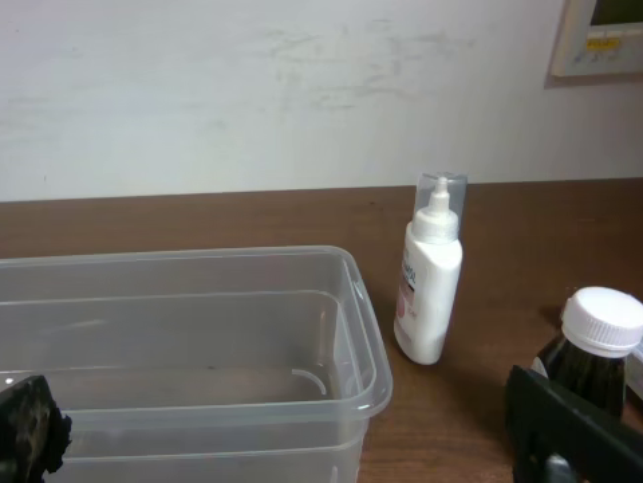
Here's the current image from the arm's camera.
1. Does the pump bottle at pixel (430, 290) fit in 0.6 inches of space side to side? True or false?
False
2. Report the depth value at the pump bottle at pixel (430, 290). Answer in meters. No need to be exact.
0.29
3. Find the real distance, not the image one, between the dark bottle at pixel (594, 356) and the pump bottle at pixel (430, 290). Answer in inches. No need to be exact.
4
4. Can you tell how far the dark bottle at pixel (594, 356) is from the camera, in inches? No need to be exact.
8
